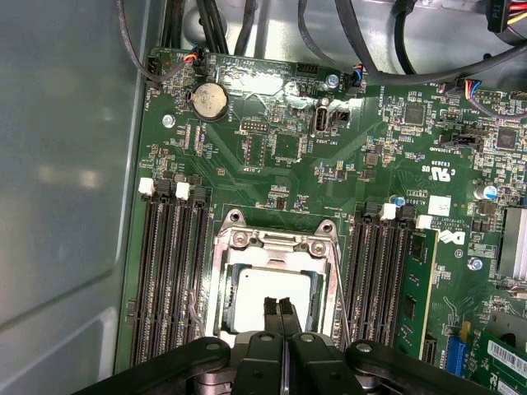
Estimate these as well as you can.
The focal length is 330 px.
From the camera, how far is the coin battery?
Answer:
approx. 192 millimeters
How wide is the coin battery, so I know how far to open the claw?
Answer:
approx. 21 millimeters
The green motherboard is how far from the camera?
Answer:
approx. 200 millimeters
